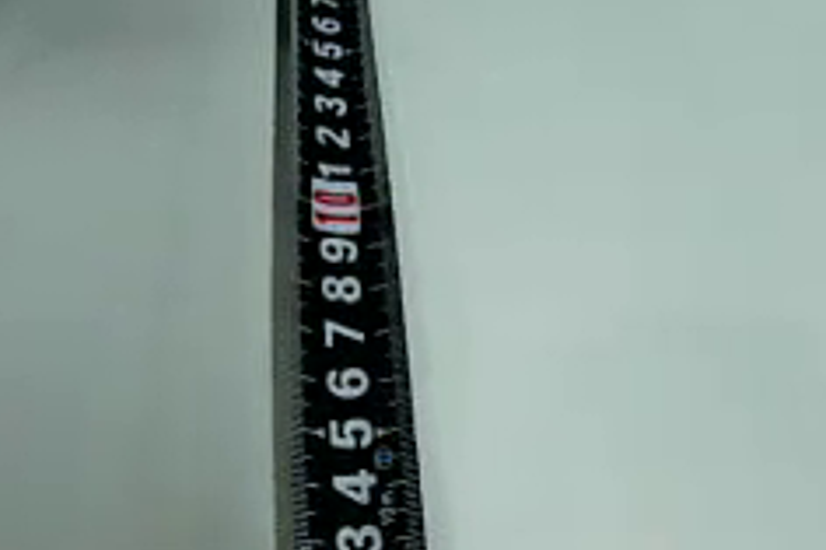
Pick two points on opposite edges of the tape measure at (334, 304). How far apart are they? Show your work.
Real span ≈ 2.3 cm
Edges: (279, 310), (401, 299)
Span in the image = √((401 - 279)² + (310 - 299)²) = 122 px
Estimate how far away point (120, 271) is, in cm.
16.3
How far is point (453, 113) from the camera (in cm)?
18.1
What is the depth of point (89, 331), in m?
0.157
